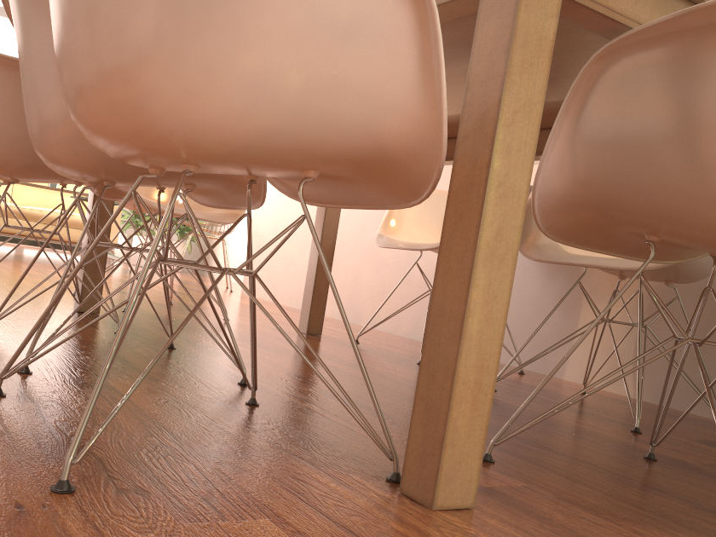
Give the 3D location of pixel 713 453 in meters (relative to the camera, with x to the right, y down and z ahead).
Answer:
(0.85, 0.44, 1.82)

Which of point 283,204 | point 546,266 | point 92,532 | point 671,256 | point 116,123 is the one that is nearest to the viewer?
point 92,532

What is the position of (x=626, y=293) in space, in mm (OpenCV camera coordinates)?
(989, 95, 2824)

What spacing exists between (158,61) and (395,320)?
311cm

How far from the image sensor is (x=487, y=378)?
1018 mm

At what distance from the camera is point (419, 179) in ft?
3.60

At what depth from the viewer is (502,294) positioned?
3.34ft

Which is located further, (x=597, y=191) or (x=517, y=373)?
(x=517, y=373)

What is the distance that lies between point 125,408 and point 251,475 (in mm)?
377

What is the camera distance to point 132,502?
83cm

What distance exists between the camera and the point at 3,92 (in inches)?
80.2

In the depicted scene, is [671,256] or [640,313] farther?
[640,313]

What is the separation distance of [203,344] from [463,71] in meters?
1.13

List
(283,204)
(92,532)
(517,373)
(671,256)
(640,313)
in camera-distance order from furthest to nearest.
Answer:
(283,204) → (517,373) → (640,313) → (671,256) → (92,532)

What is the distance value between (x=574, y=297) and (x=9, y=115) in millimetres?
2117

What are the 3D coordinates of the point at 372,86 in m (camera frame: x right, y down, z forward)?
(0.02, -0.24, 1.01)

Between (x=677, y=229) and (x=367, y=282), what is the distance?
10.0 feet

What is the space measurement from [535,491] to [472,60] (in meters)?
0.66

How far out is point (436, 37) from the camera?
3.24ft

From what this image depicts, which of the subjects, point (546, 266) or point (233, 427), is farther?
point (546, 266)

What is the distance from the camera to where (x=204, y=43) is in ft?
2.98

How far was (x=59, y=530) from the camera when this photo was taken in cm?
72

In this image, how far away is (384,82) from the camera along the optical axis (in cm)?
101
